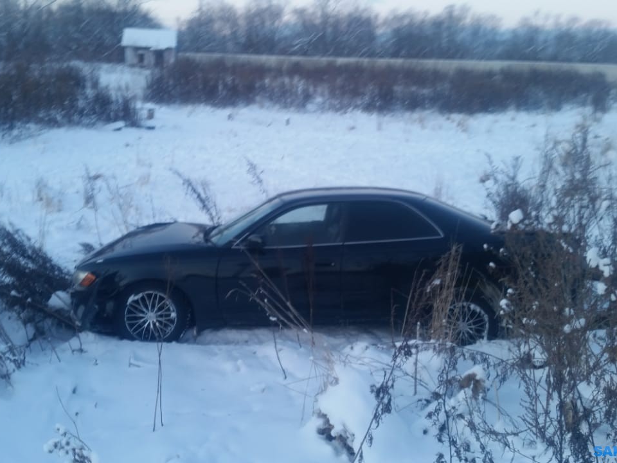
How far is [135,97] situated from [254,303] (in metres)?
18.7

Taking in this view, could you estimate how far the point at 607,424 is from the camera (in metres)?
3.83

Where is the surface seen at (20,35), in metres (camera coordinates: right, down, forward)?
(-13.48, -9.17, 29.48)

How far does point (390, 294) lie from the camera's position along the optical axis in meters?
5.52

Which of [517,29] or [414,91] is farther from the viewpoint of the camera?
[517,29]

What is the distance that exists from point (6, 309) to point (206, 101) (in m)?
21.8

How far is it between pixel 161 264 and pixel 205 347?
81 cm

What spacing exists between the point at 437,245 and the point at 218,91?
74.5 ft

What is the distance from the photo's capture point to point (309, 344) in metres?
5.38

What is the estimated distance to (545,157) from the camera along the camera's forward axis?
34.1 feet

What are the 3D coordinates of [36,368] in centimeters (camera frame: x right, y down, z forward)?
(-207, 105, 480)

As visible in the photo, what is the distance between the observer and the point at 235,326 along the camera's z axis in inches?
220

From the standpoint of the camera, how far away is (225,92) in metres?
26.8

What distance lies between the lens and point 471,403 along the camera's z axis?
391cm

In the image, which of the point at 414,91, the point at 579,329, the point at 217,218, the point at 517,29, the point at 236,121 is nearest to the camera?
the point at 579,329

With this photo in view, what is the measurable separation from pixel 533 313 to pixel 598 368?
0.47 m

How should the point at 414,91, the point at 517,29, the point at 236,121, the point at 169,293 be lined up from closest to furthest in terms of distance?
the point at 169,293 → the point at 236,121 → the point at 414,91 → the point at 517,29

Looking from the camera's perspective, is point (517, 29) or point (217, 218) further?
point (517, 29)

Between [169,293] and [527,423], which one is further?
[169,293]

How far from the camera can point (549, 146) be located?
15.4 metres

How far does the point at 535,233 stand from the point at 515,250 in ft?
0.85

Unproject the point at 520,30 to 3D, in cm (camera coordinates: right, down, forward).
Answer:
(1421, -1344, 4263)

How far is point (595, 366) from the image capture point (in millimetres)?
3694
